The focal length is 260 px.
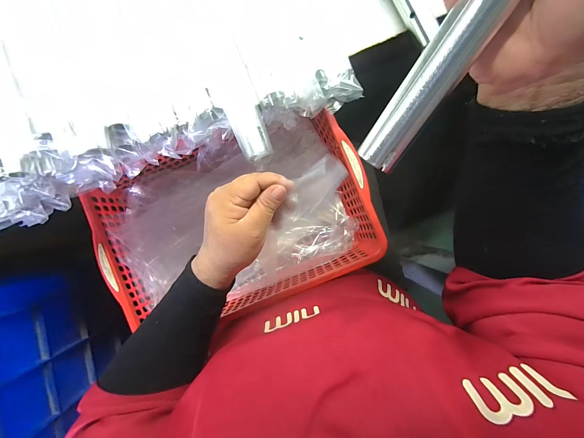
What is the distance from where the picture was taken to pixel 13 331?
0.429 meters

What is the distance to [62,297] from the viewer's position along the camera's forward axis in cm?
51.9

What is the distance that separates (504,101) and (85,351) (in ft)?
2.539

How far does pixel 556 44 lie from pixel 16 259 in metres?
0.949

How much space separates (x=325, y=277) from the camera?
0.352 m

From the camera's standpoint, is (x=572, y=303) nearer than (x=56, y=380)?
Yes

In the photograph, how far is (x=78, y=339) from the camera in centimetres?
54.1

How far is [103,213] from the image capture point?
0.389 m

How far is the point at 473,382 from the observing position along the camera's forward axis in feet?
0.568

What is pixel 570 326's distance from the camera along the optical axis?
0.589ft

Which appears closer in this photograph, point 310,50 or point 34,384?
point 310,50

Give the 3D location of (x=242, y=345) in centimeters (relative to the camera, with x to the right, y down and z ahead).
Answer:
(-5.0, 12.7, 26.4)

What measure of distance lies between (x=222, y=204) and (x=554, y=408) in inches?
10.12

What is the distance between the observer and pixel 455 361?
0.628ft

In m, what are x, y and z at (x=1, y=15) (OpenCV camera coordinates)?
(-0.294, -0.206, 0.265)

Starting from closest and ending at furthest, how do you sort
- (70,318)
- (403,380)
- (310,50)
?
(403,380)
(310,50)
(70,318)

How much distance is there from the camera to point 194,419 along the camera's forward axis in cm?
21.2

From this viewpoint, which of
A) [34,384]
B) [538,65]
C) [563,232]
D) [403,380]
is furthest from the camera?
[34,384]

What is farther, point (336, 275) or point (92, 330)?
point (92, 330)

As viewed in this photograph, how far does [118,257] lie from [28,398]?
1.043 ft

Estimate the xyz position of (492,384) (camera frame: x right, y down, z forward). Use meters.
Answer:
(0.129, 0.107, 0.169)

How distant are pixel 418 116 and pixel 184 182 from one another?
373 millimetres

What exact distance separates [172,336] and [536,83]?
1.165ft
